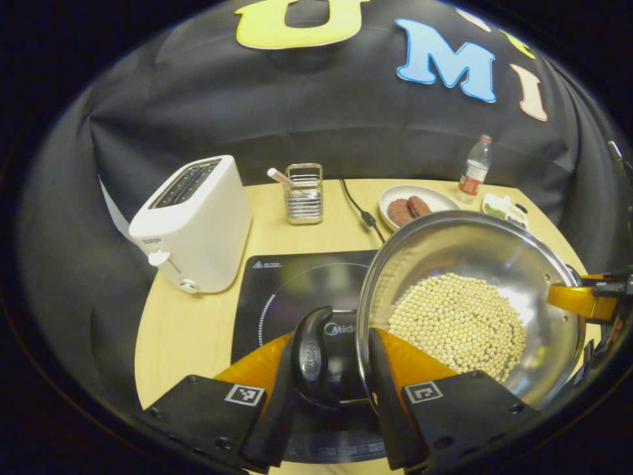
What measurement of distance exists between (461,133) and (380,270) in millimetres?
610

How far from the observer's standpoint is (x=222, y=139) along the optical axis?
17.51 inches

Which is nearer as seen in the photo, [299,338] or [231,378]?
[231,378]

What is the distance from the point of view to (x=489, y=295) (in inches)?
7.62

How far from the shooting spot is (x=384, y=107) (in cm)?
41.1

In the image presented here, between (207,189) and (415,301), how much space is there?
0.970ft

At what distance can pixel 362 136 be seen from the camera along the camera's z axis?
47.7 centimetres

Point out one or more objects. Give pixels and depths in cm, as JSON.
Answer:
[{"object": "soybean-filled pot", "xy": [469, 310], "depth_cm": 18.5}, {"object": "induction cooktop", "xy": [298, 284], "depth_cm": 27.4}]

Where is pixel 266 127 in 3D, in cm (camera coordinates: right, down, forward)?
(-12.6, -30.3, 43.9)

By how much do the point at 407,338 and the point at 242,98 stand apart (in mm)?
586

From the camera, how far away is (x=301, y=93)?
1.243 feet

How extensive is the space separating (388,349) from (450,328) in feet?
0.410

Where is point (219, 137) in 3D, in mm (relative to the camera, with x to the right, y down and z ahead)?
(-252, -287, 439)

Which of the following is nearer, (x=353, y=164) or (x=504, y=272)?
(x=504, y=272)

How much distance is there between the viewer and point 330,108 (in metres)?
0.415

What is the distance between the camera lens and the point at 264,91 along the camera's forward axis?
36.4cm

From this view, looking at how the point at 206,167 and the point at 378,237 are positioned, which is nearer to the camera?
the point at 206,167

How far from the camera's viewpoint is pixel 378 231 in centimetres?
38.1
